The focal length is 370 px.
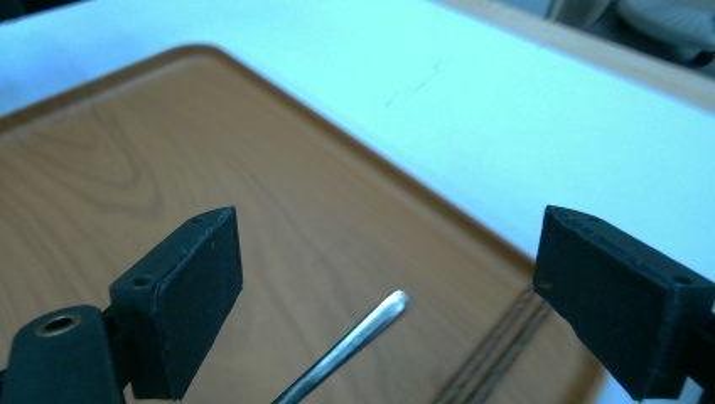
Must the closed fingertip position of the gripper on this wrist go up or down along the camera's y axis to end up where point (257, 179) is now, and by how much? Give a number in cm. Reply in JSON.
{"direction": "up", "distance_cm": 2.1}

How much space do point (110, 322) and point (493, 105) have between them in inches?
11.22

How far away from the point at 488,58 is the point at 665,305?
31.1cm

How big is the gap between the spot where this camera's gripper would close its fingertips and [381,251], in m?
0.092

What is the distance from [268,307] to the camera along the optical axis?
0.600ft

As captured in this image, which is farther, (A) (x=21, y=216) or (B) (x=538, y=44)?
(B) (x=538, y=44)

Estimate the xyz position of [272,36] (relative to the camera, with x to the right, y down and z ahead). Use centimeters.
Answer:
(-8.2, -16.2, 35.7)

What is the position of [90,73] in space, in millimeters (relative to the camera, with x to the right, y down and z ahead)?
(-235, -114, 321)

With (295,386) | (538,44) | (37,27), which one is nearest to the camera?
(295,386)

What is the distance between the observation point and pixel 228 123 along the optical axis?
0.272m

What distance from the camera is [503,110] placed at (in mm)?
281

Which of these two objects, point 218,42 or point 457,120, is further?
point 218,42

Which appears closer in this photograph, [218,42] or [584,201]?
[584,201]

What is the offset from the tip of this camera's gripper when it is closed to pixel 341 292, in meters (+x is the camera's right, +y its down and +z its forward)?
(-0.017, 0.040, 0.075)

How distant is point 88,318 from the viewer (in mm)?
61

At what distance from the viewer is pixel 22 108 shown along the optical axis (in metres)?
0.273

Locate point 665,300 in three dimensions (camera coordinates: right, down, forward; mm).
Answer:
(53, 17, 62)

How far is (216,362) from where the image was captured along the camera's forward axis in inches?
6.55

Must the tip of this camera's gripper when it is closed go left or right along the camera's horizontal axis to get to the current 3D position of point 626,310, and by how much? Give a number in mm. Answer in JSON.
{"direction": "right", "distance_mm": 43}

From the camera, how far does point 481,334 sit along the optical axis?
0.568ft

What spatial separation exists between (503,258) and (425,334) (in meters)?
0.060

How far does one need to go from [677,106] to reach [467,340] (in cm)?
26.4

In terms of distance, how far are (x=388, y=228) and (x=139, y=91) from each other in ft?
0.789

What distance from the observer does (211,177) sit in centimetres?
23.8

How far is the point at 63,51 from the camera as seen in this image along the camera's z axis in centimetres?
34.4

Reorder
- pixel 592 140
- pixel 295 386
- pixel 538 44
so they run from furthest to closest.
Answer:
1. pixel 538 44
2. pixel 592 140
3. pixel 295 386

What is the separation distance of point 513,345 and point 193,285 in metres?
0.151
